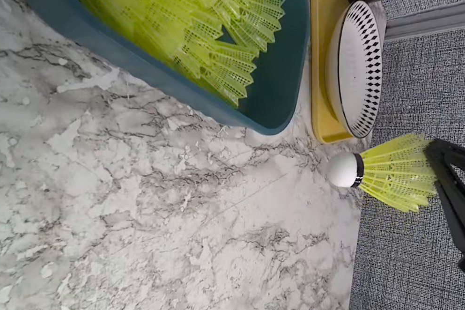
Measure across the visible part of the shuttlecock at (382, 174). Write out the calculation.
Real span: about 4.6 cm
Edge pixels: (374, 147), (391, 205)
Span in the image = sqrt((391 - 374)^2 + (205 - 147)^2) = 60 px
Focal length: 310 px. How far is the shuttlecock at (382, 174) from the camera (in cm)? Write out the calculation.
Depth = focal length * real span / span in the image = 310 * 4.6 / 60 = 23.8 cm
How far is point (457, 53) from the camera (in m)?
0.70
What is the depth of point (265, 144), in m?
0.40
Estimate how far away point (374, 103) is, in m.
0.59
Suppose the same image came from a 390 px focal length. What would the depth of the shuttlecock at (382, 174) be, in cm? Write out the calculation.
Depth = focal length * real span / span in the image = 390 * 4.6 / 60 = 29.9 cm
